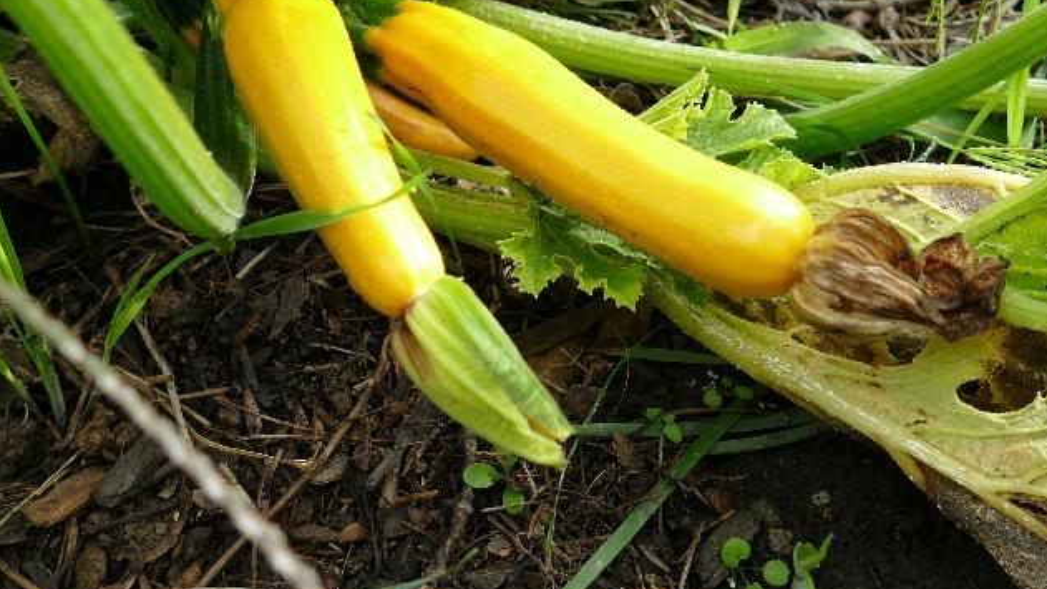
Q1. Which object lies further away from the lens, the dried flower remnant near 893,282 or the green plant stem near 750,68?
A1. the green plant stem

